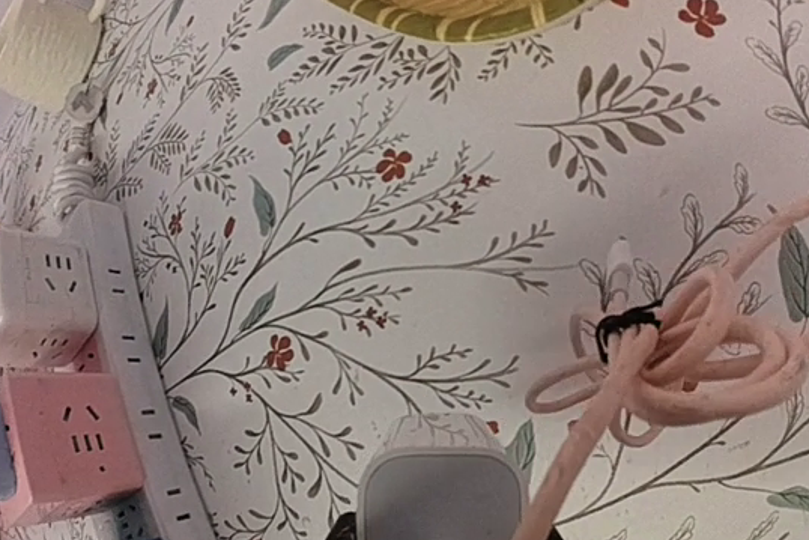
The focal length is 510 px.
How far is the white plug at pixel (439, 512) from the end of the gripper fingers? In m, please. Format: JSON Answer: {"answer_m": 0.023}
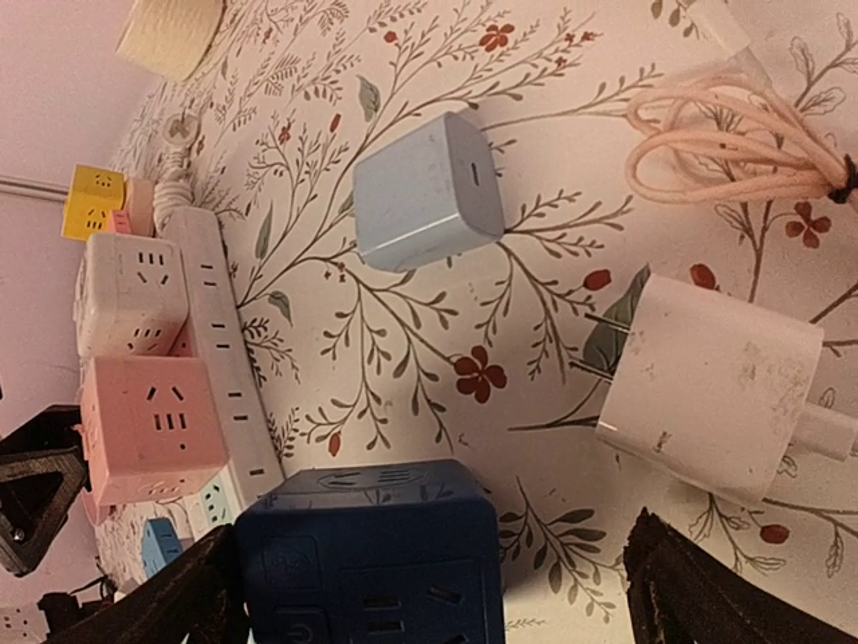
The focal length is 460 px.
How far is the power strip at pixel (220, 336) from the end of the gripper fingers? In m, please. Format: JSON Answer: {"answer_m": 0.184}
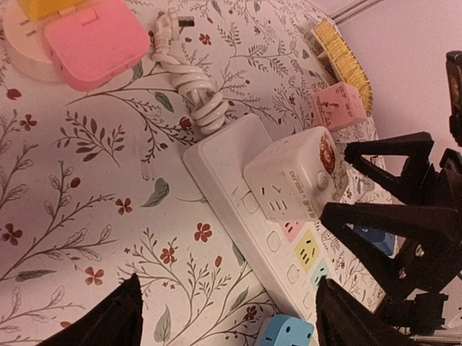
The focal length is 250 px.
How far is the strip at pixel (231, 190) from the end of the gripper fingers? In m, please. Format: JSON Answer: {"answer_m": 0.098}
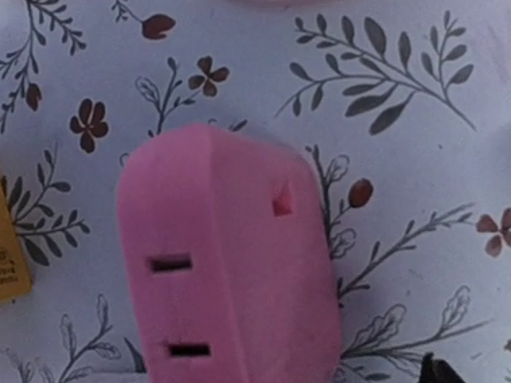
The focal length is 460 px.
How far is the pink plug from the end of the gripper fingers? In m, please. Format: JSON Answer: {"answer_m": 0.048}
